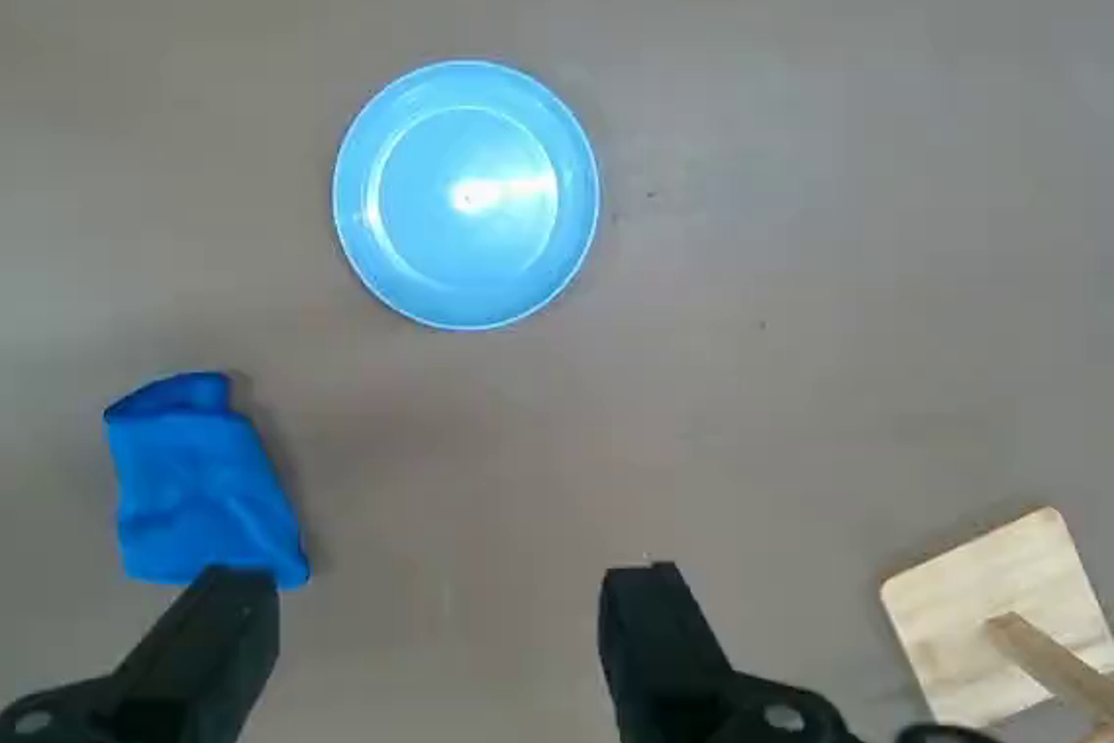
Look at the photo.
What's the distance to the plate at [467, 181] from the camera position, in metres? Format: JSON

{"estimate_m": 0.577}

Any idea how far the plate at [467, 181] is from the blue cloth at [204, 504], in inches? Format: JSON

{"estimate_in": 12.7}

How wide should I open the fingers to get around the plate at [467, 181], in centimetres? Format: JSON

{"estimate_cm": 19.8}

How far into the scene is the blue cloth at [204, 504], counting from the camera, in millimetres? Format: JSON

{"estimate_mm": 585}

